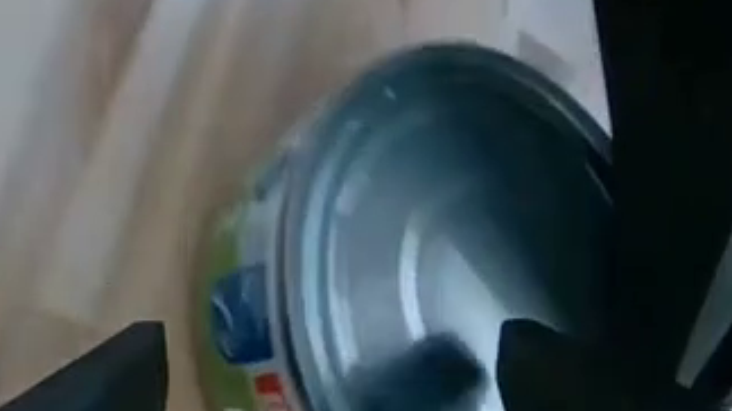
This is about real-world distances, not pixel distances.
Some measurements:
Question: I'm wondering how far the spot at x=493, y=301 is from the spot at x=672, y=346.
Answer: 1.2 in

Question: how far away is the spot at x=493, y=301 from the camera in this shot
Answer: 4.6 in

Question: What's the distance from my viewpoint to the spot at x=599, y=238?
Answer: 5.2 in

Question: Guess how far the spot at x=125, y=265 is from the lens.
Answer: 4.6 in

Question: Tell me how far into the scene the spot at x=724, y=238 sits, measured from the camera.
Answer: 4.6 in

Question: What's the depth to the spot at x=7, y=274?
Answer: 4.1 in

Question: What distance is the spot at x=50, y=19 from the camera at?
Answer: 4.8 in

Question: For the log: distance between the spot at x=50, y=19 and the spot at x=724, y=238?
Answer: 4.5 in

